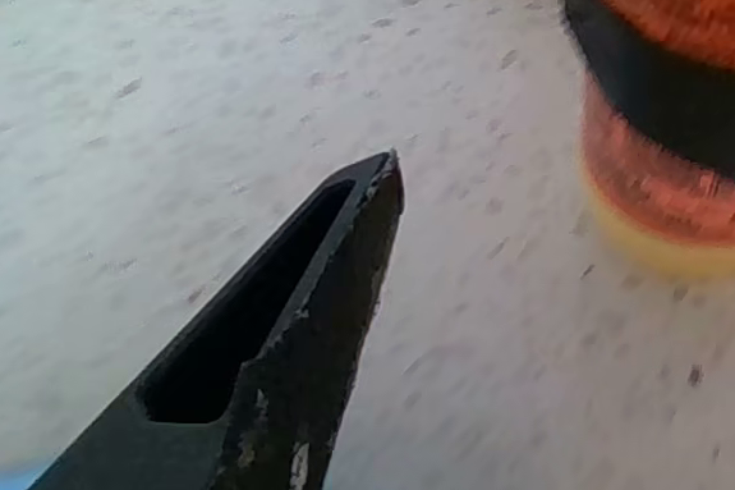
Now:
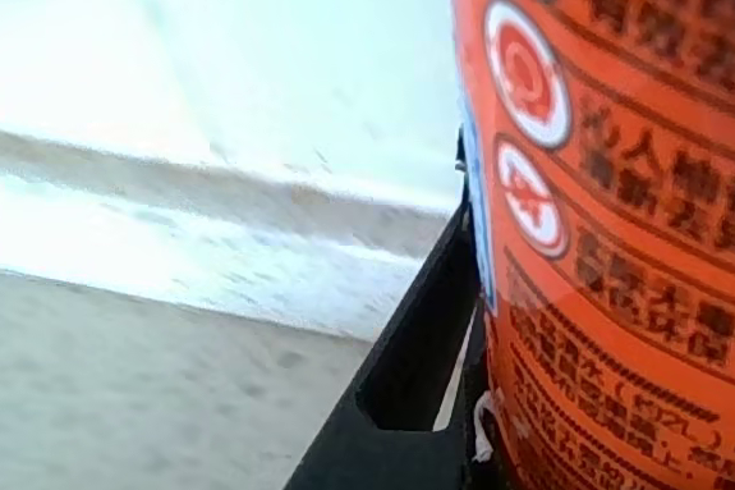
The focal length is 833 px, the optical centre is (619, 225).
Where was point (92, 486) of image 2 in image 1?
[264, 97]
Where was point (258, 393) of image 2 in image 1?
[387, 25]
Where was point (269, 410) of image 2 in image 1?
[398, 37]
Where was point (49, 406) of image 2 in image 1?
[211, 39]
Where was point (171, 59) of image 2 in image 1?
out of view
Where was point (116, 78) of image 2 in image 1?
out of view
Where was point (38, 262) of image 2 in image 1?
out of view
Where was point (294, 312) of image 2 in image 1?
out of view
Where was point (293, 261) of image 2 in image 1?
out of view
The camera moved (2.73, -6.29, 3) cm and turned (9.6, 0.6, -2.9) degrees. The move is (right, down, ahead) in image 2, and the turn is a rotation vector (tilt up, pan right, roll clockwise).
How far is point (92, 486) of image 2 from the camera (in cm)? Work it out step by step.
In image 1: (264, 97)
Lens distortion: small
Without the rotation = (264, 97) rotated by (-9.6, -0.6, 2.9) degrees = (262, 219)
Disparity in y = 219 − 486 = -267 px
Pixels from centre = 219 − 225 = -6 px
Depth = (focal length × move down − pixels from centre × move ahead) ÷ disparity = (833 × (-6.29) − (-6) × 3) ÷ (-267) = (-5239.57 − (-18)) ÷ (-267) = -5221.57 ÷ (-267) = 19.6 cm
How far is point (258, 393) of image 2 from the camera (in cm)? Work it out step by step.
In image 1: (387, 25)
Lens distortion: small
Without the rotation = (387, 25) rotated by (-9.6, -0.6, 2.9) degrees = (391, 156)
Disparity in y = 156 − 393 = -237 px
Pixels from centre = 156 − 225 = -69 px
Depth = (focal length × move down − pixels from centre × move ahead) ÷ disparity = (833 × (-6.29) − (-69) × 3) ÷ (-237) = (-5239.57 − (-207)) ÷ (-237) = -5032.57 ÷ (-237) = 21.2 cm
